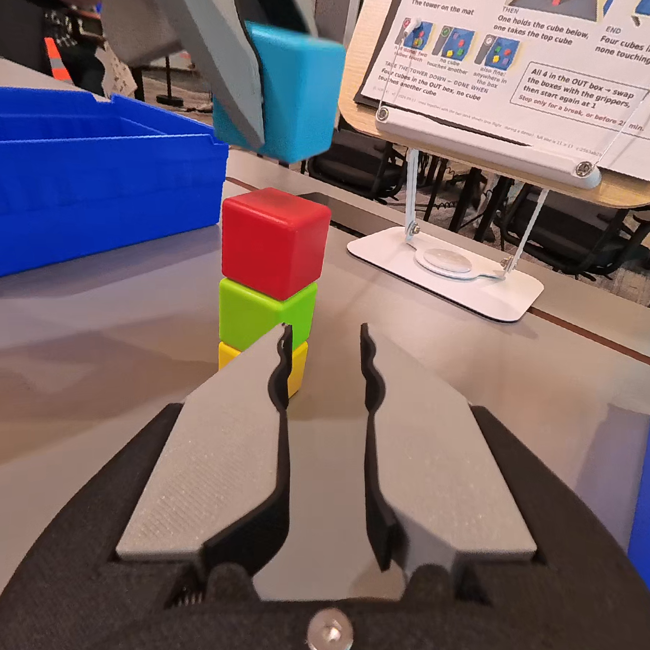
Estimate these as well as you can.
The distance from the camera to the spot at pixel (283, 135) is 169 millimeters.
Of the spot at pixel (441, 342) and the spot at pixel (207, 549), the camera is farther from the spot at pixel (441, 342).
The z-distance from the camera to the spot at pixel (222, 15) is 146 millimeters.
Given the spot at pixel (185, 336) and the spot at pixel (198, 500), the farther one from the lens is the spot at pixel (185, 336).
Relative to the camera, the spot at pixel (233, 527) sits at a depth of 63 millimeters.
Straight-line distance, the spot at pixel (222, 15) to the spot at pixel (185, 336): 209 millimeters.
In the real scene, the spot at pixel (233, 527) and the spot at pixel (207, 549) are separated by 5 millimeters, point to point.
